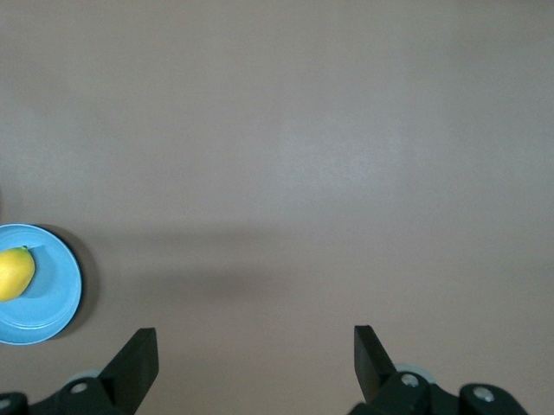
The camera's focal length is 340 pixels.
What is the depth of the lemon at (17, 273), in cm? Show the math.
Actual span ≈ 7.5 cm
Edges: (17, 248), (17, 296)
Span in pixels = 296 - 248 = 48 px
Depth = focal length × actual span / span in pixels = 340 × 7.5 / 48 = 53.1 cm
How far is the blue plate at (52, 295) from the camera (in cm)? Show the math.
Actual span ≈ 18.4 cm
Edges: (41, 228), (41, 341)
Span in pixels = 341 - 228 = 113 px
Depth = focal length × actual span / span in pixels = 340 × 18.4 / 113 = 55.4 cm
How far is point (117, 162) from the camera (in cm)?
54.5
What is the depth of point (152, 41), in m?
0.536
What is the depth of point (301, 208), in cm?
54.9
